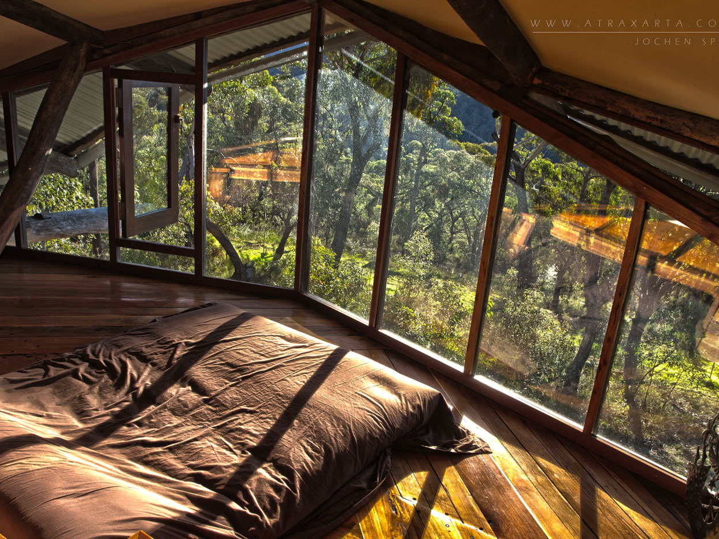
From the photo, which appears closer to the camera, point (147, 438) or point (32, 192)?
point (147, 438)

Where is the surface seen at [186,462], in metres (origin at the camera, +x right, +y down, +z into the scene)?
(-0.73, 0.82, 2.15)

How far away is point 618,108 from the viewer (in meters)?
2.49

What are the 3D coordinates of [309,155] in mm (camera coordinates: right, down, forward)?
(-462, -1064, 4700)

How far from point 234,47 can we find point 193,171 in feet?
4.14

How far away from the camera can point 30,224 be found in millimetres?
5590

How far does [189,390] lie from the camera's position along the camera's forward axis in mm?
2644

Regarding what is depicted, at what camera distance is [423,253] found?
12.6 ft

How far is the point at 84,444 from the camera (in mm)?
2184

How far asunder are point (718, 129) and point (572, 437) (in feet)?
6.24

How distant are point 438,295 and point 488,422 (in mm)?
1002

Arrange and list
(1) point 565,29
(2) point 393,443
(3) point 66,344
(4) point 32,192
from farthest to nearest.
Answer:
1. (4) point 32,192
2. (3) point 66,344
3. (2) point 393,443
4. (1) point 565,29

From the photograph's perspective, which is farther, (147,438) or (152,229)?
(152,229)

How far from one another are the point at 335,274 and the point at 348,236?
0.42 m

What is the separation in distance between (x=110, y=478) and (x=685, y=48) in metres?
2.55

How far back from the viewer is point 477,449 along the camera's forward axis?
2.87 metres

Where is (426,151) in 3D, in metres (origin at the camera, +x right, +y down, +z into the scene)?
(0.50, -0.88, 3.75)

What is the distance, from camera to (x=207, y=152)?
5.01 m

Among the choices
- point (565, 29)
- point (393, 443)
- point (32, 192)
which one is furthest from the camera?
point (32, 192)

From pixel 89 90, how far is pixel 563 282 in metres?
5.07

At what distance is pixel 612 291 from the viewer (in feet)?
9.47

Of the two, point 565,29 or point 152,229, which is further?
point 152,229

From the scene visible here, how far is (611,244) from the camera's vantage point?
9.46ft
